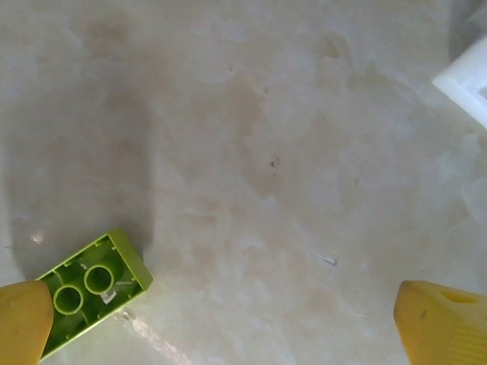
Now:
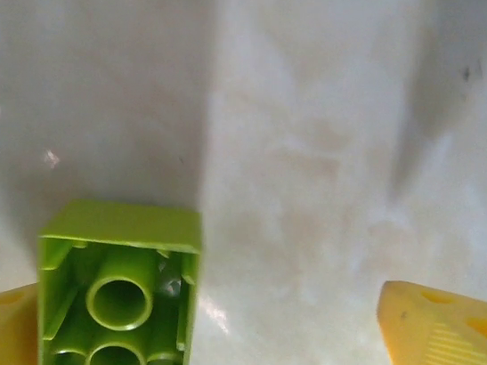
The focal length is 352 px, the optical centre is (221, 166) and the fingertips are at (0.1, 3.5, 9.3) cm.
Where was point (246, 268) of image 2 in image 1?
[177, 282]
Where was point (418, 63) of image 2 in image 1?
[246, 163]
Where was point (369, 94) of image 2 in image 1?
[225, 181]
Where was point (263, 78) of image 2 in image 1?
[170, 181]
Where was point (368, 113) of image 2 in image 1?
[226, 190]
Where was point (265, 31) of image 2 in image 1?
[169, 160]
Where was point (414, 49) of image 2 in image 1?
[242, 157]
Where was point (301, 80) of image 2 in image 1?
[189, 179]
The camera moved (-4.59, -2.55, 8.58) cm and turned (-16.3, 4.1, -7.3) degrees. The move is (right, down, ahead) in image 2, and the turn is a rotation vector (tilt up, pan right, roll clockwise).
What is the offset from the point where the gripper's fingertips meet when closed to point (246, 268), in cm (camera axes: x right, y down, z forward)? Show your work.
In image 1: (177, 282)
Lens distortion: small
Without the rotation = (177, 282) rotated by (16.3, -4.1, 7.3) degrees = (146, 171)
Shift in x = 146 - 246 = -100 px
Pixels from centre = 146 - 221 = -75 px
Depth = (focal length * move right - pixels from centre * move ahead) / shift = (352 * (-4.59) - (-75) * 8.58) / (-100) = (-1615.68 - (-643.5)) / (-100) = -972.18 / (-100) = 9.7 cm
Right of the camera = (x - centre x) * depth / focal length = (246 - 221) * 9.7 / 352 = 0.7 cm
Down from the camera = (y - centre y) * depth / focal length = (268 - 166) * 9.7 / 352 = 2.8 cm
Offset = (right, down, depth) - fingertips = (0.7, 2.8, 9.7) - (0.1, 3.5, 9.3) = (0.6, -0.7, 0.4) cm
Is that point where the fingertips would close? maybe
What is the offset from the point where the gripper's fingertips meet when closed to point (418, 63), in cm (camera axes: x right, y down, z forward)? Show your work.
In image 1: (246, 163)
Lens distortion: small
Without the rotation = (246, 163) rotated by (16.3, -4.1, 7.3) degrees = (228, 62)
Shift in x = 228 - 418 = -190 px
Pixels from centre = 228 - 221 = 7 px
Depth = (focal length * move right - pixels from centre * move ahead) / shift = (352 * (-4.59) - 7 * 8.58) / (-190) = (-1615.68 - 60.06) / (-190) = -1675.74 / (-190) = 8.8 cm
Right of the camera = (x - centre x) * depth / focal length = (418 - 221) * 8.8 / 352 = 4.9 cm
Down from the camera = (y - centre y) * depth / focal length = (63 - 166) * 8.8 / 352 = -2.6 cm
Offset = (right, down, depth) - fingertips = (4.9, -2.6, 8.8) - (0.1, 3.5, 9.3) = (4.8, -6.1, -0.5) cm
Is that point where the fingertips would close? no
